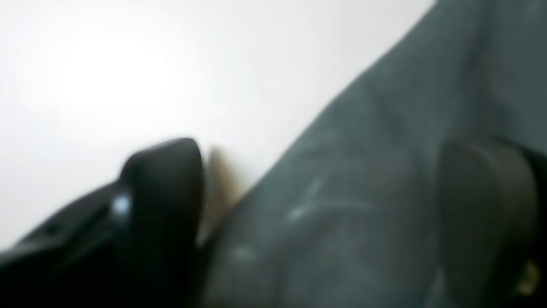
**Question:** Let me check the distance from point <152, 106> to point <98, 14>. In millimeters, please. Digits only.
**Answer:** 25

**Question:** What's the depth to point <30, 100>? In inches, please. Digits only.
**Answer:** 4.7

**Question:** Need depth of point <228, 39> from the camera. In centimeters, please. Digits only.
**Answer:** 11.7

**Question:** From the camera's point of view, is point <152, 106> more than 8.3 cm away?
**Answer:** yes

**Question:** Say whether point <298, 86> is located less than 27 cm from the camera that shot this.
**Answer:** yes

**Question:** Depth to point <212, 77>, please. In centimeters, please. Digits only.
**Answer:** 11.8

